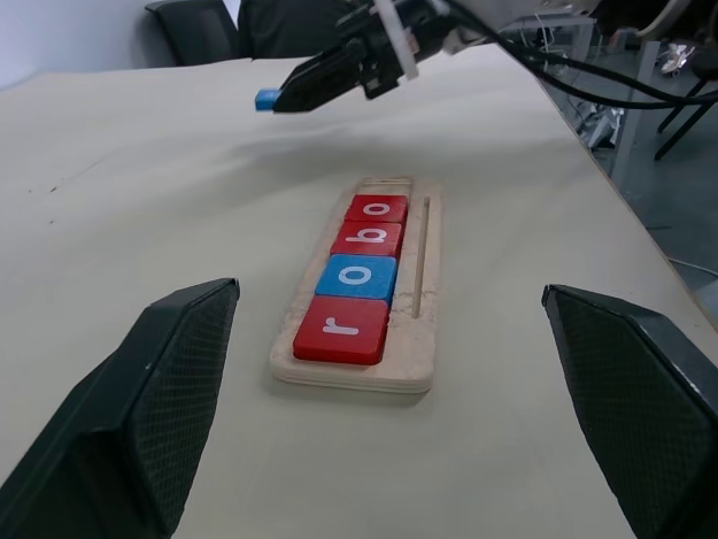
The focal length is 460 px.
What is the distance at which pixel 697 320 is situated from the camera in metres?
0.17

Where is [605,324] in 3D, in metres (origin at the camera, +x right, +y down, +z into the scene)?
(0.043, 0.010, 0.077)

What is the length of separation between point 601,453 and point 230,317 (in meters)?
0.08

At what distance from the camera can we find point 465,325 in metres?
0.18

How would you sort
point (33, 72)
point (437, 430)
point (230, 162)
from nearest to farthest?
point (437, 430)
point (230, 162)
point (33, 72)

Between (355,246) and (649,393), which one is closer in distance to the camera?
(649,393)

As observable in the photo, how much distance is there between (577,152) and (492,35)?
9.8 cm

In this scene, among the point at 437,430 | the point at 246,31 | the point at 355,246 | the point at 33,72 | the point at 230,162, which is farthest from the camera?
the point at 246,31

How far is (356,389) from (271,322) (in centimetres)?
6.4

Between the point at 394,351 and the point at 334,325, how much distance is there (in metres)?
0.02

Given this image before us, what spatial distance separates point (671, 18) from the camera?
0.27 metres

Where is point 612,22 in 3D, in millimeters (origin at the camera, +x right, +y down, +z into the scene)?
(162, -158, 284)

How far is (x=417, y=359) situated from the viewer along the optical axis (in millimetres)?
148

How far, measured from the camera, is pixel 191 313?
0.245ft

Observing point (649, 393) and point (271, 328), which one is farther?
point (271, 328)

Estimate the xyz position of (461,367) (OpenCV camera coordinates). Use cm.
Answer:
(3.8, 3.7, 16.7)

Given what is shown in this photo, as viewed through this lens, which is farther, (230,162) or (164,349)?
(230,162)

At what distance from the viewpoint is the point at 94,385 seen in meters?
0.06

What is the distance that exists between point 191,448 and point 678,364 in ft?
0.25

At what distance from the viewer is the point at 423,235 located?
218mm

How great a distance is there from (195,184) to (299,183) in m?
0.08

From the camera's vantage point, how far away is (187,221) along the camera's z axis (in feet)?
0.90

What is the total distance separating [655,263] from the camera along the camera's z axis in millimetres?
203
